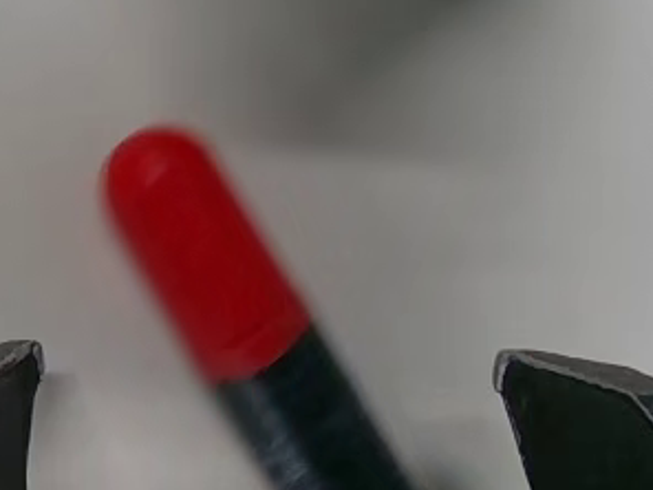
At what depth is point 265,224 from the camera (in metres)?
0.13

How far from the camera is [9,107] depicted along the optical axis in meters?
0.12

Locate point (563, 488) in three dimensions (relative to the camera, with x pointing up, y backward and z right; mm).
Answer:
(-25, -93, 24)

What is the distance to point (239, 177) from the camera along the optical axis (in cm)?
13.2

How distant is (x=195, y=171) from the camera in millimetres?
113

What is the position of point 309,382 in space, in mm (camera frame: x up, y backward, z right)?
(-18, -113, -2)

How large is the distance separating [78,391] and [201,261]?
2.6cm

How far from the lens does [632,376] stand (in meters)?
0.09

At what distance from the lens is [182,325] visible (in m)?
0.11

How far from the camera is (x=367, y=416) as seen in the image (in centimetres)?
12.0

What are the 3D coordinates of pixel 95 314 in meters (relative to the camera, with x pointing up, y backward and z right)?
(-0.010, -0.119, -0.032)

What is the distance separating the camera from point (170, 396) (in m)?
0.12

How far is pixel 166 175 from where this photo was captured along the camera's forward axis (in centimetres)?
11.2
